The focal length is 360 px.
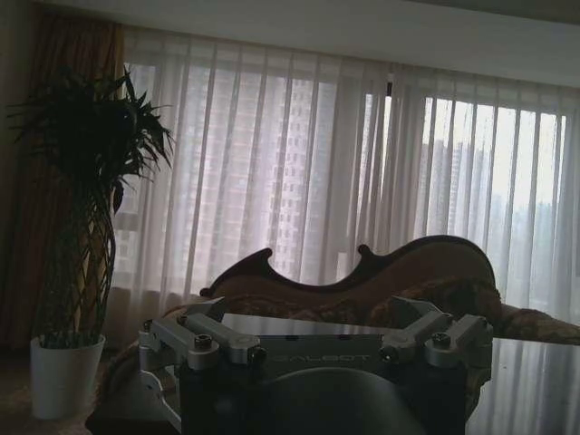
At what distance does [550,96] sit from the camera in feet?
9.270

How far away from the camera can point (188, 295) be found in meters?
2.509

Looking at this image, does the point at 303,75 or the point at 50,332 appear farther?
the point at 303,75

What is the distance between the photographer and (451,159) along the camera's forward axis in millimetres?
2756

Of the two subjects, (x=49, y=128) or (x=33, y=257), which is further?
(x=33, y=257)

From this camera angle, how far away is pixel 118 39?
96.50 inches

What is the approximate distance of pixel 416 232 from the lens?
8.846 ft

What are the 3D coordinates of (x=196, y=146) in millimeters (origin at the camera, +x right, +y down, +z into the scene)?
(-695, -546, 2591)

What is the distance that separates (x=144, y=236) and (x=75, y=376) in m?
1.072

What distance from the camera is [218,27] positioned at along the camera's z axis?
91.72 inches

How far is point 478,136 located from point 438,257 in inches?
51.49

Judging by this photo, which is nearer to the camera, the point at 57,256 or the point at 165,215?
the point at 57,256

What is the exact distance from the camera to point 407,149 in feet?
8.971

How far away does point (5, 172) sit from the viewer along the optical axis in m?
2.256

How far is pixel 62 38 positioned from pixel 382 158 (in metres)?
2.381

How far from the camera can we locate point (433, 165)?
9.004 feet

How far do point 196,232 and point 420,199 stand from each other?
1.691 metres

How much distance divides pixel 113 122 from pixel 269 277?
3.672ft

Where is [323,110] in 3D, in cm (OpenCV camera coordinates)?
(23.9, -83.3, 266.9)

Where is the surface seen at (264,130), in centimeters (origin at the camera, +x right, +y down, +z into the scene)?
(-20.4, -66.6, 262.8)

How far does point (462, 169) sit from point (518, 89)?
2.619 ft
